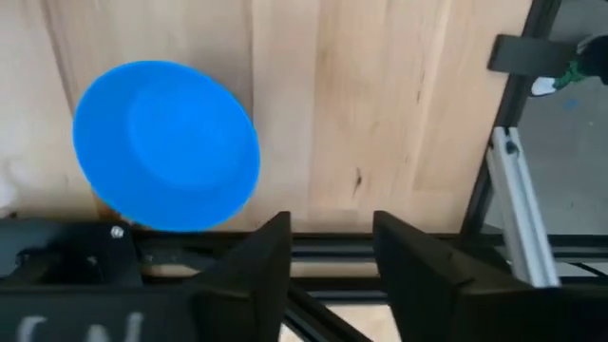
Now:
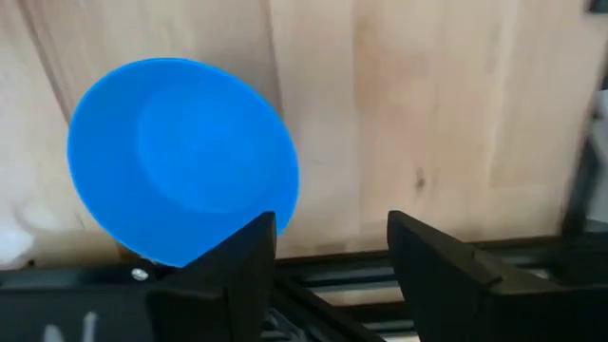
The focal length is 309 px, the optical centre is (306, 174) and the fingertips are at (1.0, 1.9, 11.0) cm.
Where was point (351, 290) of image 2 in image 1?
[298, 262]
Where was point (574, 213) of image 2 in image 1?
[471, 217]
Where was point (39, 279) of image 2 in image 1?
[21, 229]
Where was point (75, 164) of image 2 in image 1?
[78, 143]
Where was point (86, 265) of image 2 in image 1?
[66, 220]
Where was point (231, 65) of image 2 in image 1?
[215, 66]
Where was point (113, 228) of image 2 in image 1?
[109, 196]
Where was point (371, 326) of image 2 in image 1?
[313, 294]
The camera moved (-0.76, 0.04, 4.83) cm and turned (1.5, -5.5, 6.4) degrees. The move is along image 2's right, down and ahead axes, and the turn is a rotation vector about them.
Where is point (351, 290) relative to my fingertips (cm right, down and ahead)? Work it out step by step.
Match in image 1: (298, 262)
Lens distortion: small
Corrected for the turn = (298, 262) rotated by (-1.5, 5.5, -6.4) degrees = (338, 270)
Disparity in y = 270 - 290 = -20 px
Pixels from centre = 270 - 174 = 96 px
Depth = (focal length * move down - pixels from centre * move ahead) / disparity = (309 * 0.04 - 96 * 4.83) / (-20) = (12.36 - 463.68) / (-20) = -451.32 / (-20) = 22.6 cm
Right of the camera = (x - centre x) * depth / focal length = (351 - 306) * 22.6 / 309 = 3.3 cm
Down from the camera = (y - centre y) * depth / focal length = (290 - 174) * 22.6 / 309 = 8.5 cm
Offset = (right, down, depth) - fingertips = (3.3, 8.5, 22.6) - (1.0, 1.9, 11.0) = (2.3, 6.6, 11.6) cm
Between the fingers? no
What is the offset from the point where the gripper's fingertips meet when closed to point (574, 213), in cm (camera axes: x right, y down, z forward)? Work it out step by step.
Match in image 1: (471, 217)
Lens distortion: small
Corrected for the turn = (471, 217) rotated by (-1.5, 5.5, -6.4) degrees = (516, 206)
Disparity in x = 516 - 574 = -58 px
Pixels from centre = 516 - 306 = 210 px
Depth = (focal length * move right - pixels from centre * move ahead) / disparity = (309 * (-0.76) - 210 * 4.83) / (-58) = (-234.84 - 1014.3) / (-58) = -1249.14 / (-58) = 21.5 cm
Right of the camera ~ 18.9 cm
Down from the camera ~ 2.8 cm
Offset = (right, down, depth) - fingertips = (18.9, 2.8, 21.5) - (1.0, 1.9, 11.0) = (17.9, 0.9, 10.5) cm
Between the fingers? no
